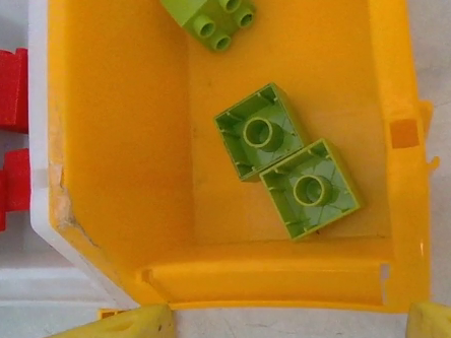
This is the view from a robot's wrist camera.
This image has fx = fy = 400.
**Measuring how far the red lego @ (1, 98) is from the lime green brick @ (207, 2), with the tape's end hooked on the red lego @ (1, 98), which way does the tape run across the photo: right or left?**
right

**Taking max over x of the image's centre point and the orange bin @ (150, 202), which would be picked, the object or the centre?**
the centre

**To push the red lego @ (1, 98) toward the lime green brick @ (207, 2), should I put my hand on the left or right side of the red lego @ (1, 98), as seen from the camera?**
left

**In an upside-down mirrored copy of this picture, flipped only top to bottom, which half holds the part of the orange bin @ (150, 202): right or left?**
left

